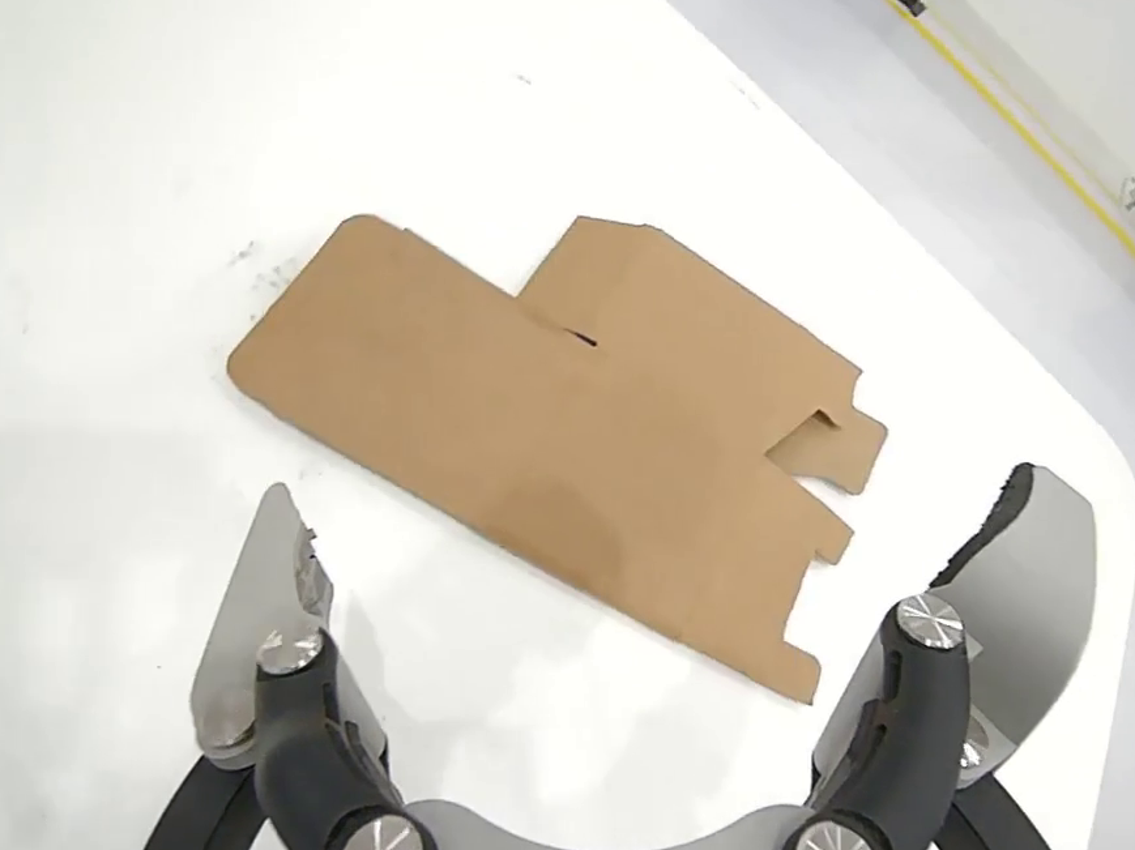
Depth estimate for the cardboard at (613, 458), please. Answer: Maybe 23.8 cm.
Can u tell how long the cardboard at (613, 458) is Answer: Best guess, 23.4 cm.
